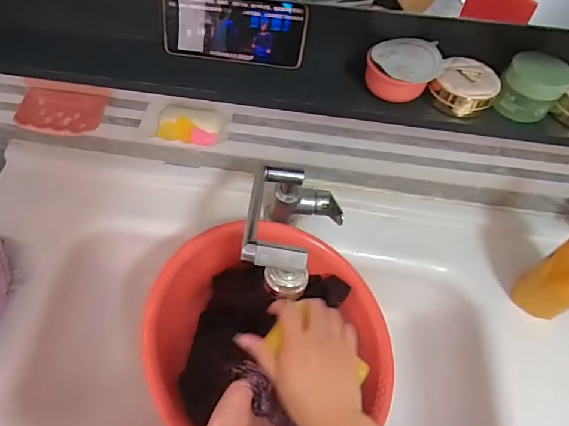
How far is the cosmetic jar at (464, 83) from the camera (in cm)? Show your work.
Endpoints: (428, 87), (501, 87)
Real size ≈ 8.5 cm
Size in pixels = 501 - 428 = 73 px
Focal length ≈ 440 px
Depth = focal length × real size / size in pixels = 440 × 8.5 / 73 = 51.2 cm
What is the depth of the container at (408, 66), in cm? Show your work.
Endpoints: (364, 69), (442, 69)
Real size ≈ 9.0 cm
Size in pixels = 442 - 364 = 78 px
Depth = focal length × real size / size in pixels = 440 × 9.0 / 78 = 50.8 cm
